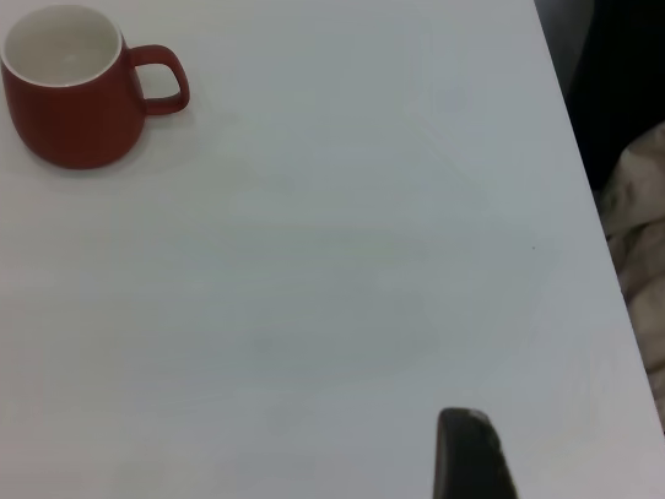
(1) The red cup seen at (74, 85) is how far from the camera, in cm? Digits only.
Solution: 47
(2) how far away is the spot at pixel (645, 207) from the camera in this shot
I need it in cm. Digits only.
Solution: 79
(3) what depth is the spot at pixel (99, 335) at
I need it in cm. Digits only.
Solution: 49
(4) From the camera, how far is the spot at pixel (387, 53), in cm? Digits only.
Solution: 64
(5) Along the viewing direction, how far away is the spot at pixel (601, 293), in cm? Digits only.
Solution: 54
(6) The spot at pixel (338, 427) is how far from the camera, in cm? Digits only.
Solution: 47
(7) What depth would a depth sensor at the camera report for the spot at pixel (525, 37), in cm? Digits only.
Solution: 67
